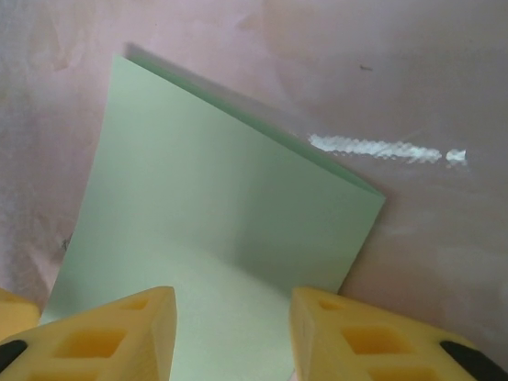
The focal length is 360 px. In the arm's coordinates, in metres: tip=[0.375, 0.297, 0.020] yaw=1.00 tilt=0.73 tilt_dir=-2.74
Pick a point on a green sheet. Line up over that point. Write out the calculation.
Green sheet: at (215, 209)
Where the gripper would land: (253, 292)
Error right in the image ≈ -0.012 m
Error up in the image ≈ 0.022 m
Image right, in the arm's axes = (cos(yaw), sin(yaw)) = (cos(1.00), sin(1.00)) = (0.540, 0.841)
Image up, in the arm's axes = (-sin(yaw), cos(yaw)) = (-0.841, 0.540)
Move = error right × image right + error up × image up = -0.012 × (0.540, 0.841) + 0.022 × (-0.841, 0.540) = (-0.025, 0.002) m
New position = tip + move = (0.375, 0.297) + (-0.025, 0.002) = (0.350, 0.299) m
Length of the move = √((-0.025)² + 0.002²) = 0.025 m
Lined up to begin with (within 0.02 m)? 0.025 ≥ 0.02, so no
